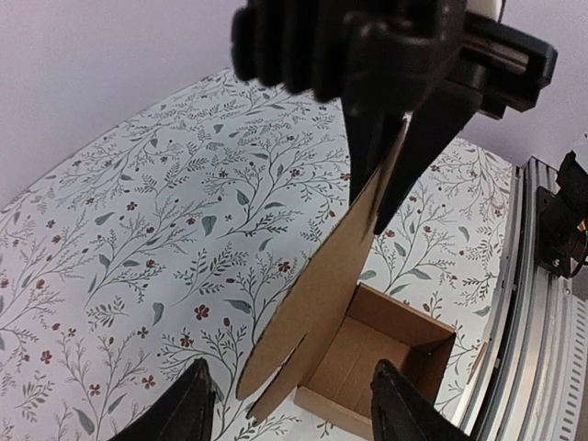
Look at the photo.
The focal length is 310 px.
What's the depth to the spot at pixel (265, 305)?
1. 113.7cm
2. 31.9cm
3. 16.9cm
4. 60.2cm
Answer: 2. 31.9cm
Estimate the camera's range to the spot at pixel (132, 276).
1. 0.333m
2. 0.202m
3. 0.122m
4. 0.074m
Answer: 1. 0.333m
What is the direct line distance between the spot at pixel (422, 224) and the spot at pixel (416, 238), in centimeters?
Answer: 2.8cm.
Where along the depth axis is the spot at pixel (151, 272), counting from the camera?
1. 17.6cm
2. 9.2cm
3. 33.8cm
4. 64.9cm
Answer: 3. 33.8cm
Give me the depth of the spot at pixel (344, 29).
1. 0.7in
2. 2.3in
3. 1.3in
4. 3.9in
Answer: 3. 1.3in
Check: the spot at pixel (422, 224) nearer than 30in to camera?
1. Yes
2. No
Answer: 1. Yes
